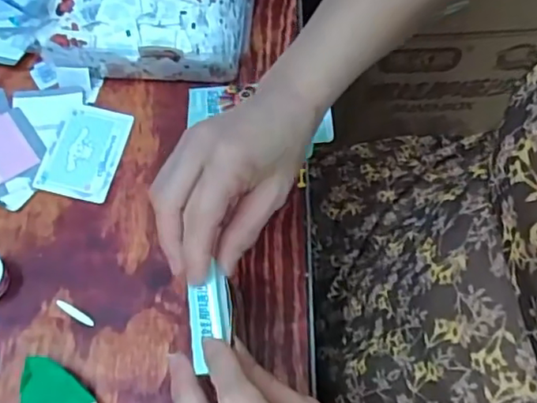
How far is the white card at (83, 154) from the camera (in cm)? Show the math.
Edge pixels: (99, 107), (66, 196)
Real size: about 8.5 cm
Apparent size = sqrt((99 - 66)^2 + (196 - 107)^2) = 95 px
Focal length: about 590 px
Distance from the camera = focal length * real size / apparent size = 590 * 8.5 / 95 = 52.8 cm
